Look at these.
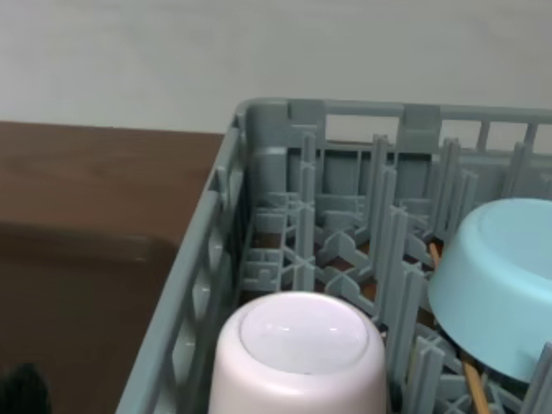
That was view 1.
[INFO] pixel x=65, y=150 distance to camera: 58.2 centimeters.
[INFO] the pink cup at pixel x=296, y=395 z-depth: 15.5 centimeters.
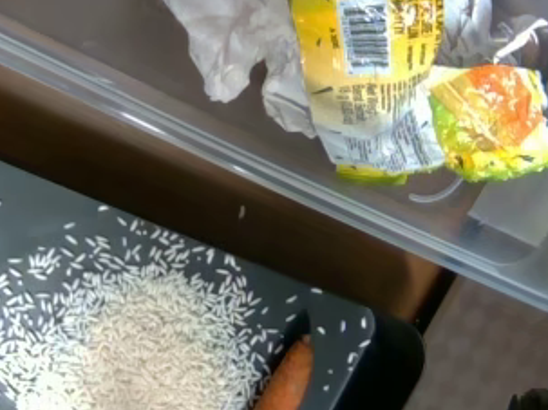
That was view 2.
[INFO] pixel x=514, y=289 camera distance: 23.4 centimeters.
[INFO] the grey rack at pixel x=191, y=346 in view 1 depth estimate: 24.5 centimeters.
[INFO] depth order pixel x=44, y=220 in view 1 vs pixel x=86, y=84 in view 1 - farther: Pixel x=86, y=84 in view 1.
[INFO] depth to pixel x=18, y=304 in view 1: 36.3 centimeters.
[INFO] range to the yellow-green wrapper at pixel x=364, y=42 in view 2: 22.1 centimeters.
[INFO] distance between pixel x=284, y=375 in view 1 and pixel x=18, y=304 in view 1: 27.0 centimeters.
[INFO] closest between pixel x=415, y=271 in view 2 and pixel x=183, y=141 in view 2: Pixel x=183, y=141 in view 2.
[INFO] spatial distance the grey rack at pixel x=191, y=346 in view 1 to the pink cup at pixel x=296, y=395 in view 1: 10.1 centimeters.
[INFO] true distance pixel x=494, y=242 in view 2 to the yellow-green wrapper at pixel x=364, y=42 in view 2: 12.1 centimeters.
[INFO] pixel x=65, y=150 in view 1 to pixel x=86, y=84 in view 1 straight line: 8.5 centimeters.
